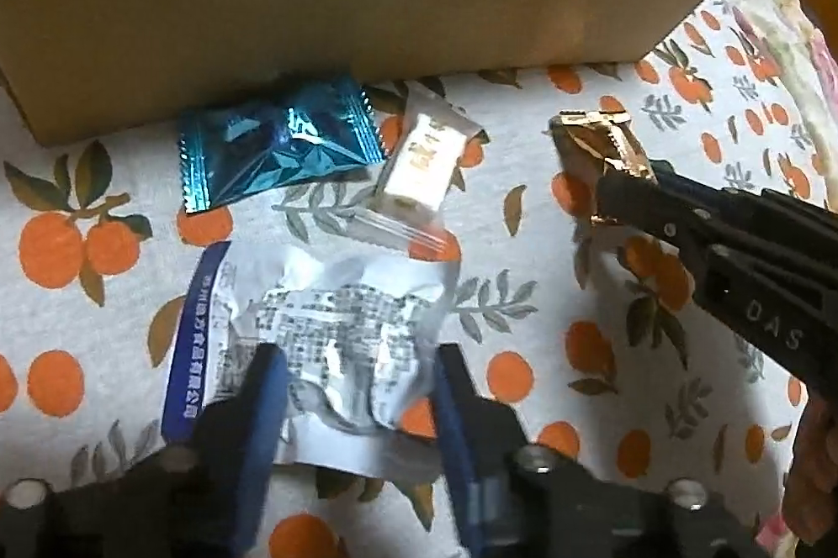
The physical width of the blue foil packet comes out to 3.1 centimetres.
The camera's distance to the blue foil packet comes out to 17.2 centimetres.
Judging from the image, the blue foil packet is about 7.2 centimetres long.
